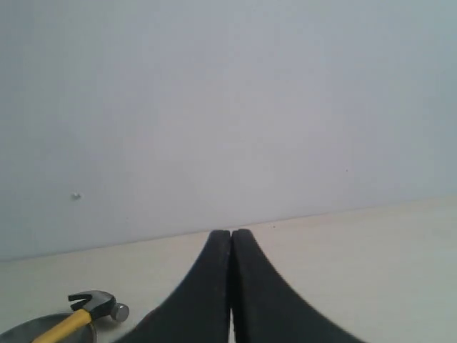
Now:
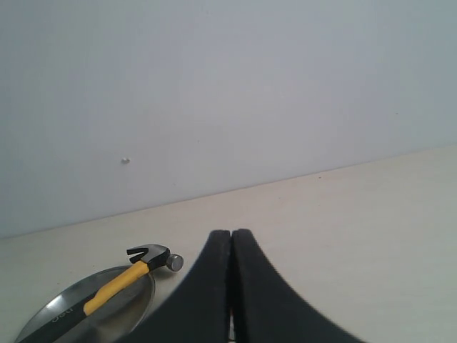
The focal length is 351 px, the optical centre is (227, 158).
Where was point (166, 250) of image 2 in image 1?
[111, 298]
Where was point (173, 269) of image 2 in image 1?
[118, 320]
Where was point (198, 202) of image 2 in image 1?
[150, 245]
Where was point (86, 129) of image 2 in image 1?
[37, 162]
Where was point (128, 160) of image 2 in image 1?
[79, 196]
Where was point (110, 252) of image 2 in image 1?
[49, 296]
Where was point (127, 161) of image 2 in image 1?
[78, 197]
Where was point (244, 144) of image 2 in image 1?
[202, 188]
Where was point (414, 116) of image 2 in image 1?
[362, 174]
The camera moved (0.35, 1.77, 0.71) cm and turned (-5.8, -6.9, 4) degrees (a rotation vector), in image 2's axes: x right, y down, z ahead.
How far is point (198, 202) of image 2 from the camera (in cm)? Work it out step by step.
In image 1: (150, 245)
Lens distortion: small
Corrected for the turn = (150, 245) rotated by (5.8, 6.9, -4) degrees = (199, 210)
Shift in y = 210 - 202 = 8 px, too small to triangulate
Depth by eye ≈ 76.2 cm
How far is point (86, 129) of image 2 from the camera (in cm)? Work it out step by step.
In image 1: (37, 162)
Lens distortion: small
Corrected for the turn = (37, 162) rotated by (5.8, 6.9, -4) degrees = (88, 138)
Shift in y = 138 - 129 = 9 px, too small to triangulate
Depth by eye ≈ 75.7 cm
